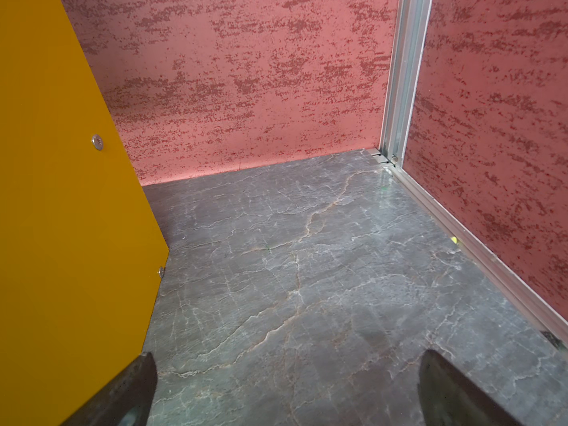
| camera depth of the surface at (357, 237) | 30.1 centimetres |
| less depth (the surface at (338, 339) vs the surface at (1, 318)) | the surface at (1, 318) |
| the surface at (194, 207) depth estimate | 37.3 centimetres |
